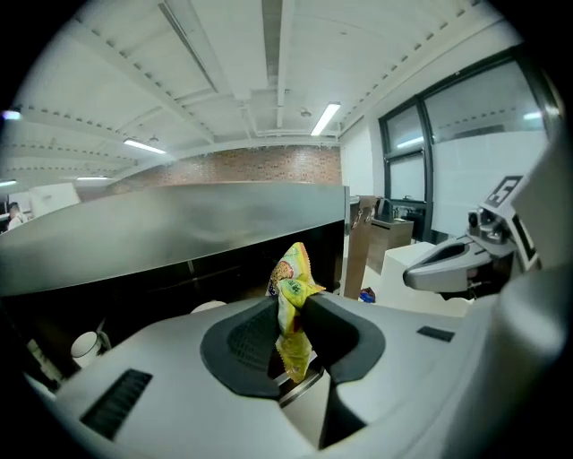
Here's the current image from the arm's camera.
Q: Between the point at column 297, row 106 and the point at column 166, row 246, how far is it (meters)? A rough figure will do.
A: 3.16
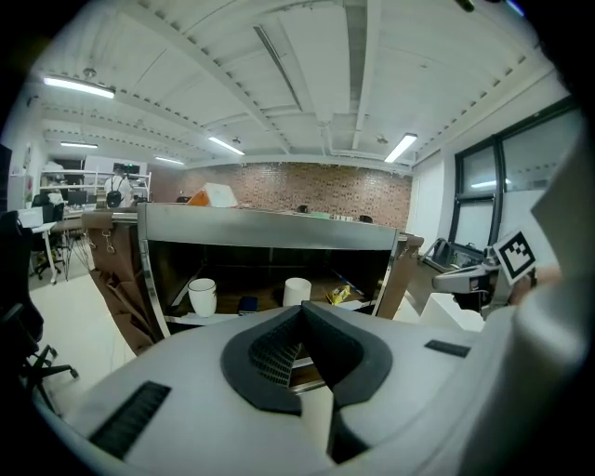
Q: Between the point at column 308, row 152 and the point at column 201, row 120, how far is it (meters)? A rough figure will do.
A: 2.73
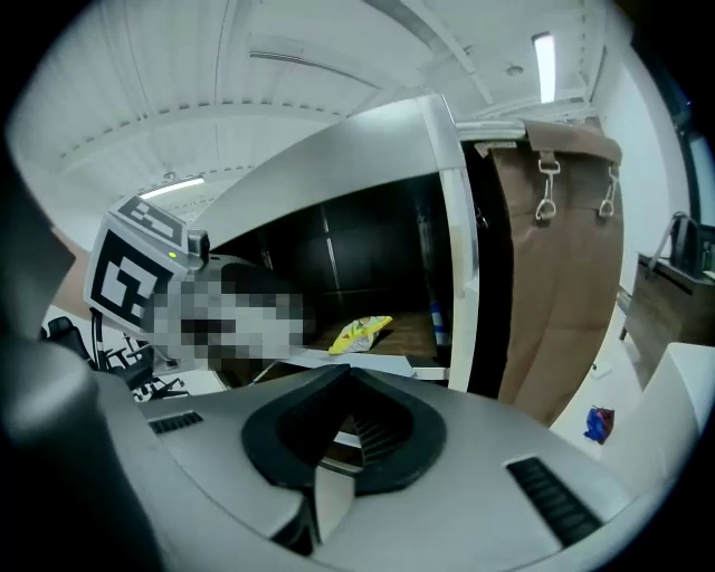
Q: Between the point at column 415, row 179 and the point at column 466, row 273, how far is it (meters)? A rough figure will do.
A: 0.10
